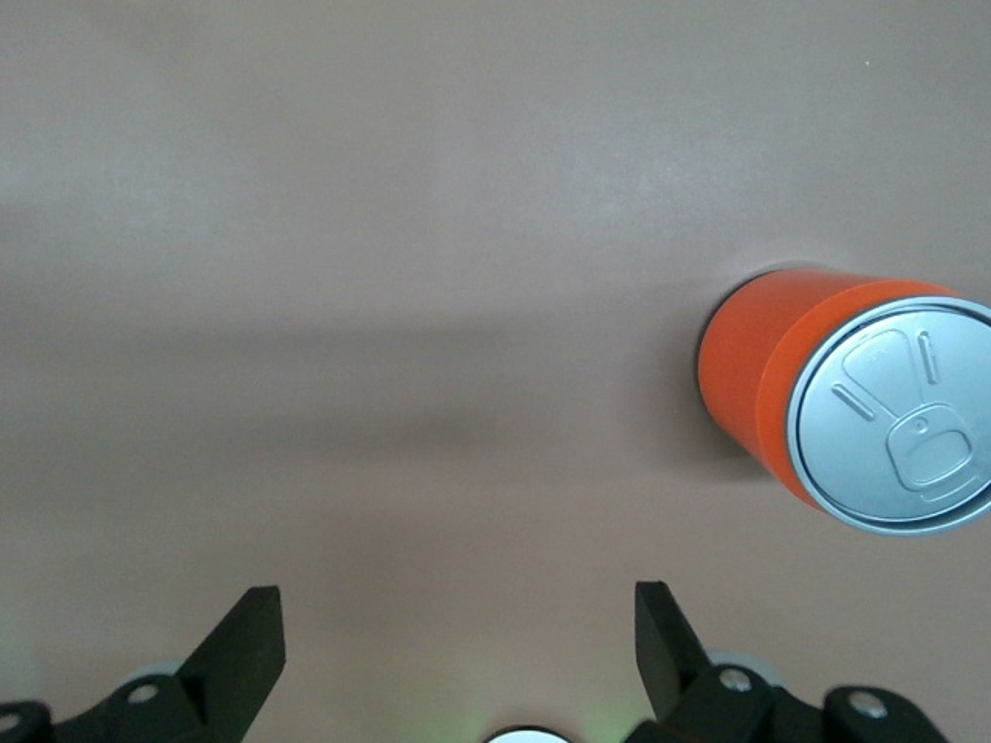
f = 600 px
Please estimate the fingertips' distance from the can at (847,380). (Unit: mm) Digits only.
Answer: 340
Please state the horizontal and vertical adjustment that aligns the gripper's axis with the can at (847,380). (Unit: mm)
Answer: right 245; up 28
